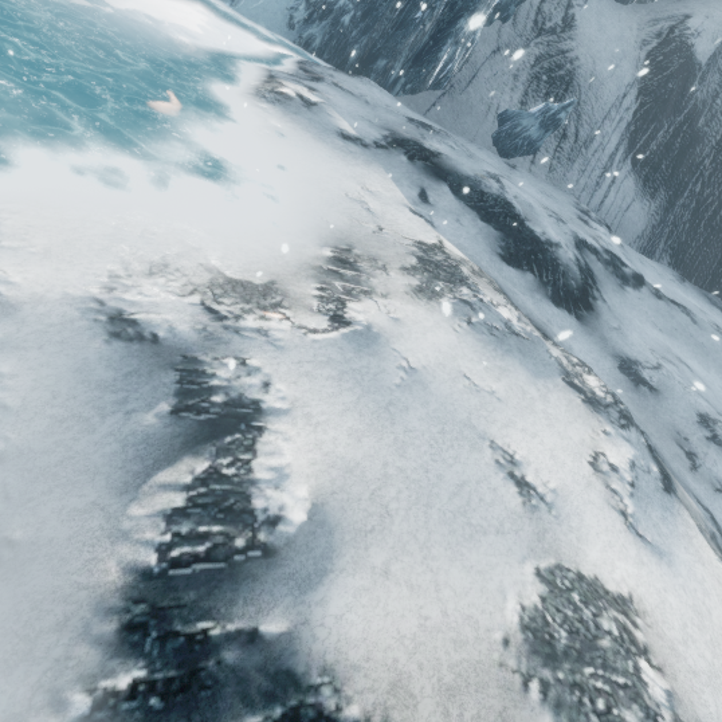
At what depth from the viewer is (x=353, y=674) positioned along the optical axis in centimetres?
178

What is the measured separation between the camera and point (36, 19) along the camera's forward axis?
16.6 feet

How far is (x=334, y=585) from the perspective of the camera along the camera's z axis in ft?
6.54

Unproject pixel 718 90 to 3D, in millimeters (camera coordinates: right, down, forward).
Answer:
(11764, -8927, 13903)

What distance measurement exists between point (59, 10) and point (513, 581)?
8379 millimetres

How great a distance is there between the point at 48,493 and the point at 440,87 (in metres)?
14.1

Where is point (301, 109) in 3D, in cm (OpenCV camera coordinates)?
(-97, -409, 676)

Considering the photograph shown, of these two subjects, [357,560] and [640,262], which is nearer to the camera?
[357,560]

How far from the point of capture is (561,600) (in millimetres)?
2386

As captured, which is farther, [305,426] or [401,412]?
[401,412]

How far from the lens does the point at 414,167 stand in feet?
24.1

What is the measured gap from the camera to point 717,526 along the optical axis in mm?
4345

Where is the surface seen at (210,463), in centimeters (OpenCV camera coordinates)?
(-75, 51, 215)

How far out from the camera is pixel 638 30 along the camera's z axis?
46.4 feet

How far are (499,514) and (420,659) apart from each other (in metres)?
1.04

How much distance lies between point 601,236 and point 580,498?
9.58 m

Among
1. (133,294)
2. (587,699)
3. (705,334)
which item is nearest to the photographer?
(587,699)

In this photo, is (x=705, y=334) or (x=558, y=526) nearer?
(x=558, y=526)

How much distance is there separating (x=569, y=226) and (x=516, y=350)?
655 centimetres

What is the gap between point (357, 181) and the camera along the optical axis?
609 cm

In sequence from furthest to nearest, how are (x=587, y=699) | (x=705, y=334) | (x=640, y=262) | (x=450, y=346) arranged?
(x=640, y=262) → (x=705, y=334) → (x=450, y=346) → (x=587, y=699)

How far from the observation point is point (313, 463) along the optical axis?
2.37 metres

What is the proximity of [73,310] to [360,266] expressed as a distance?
8.35ft
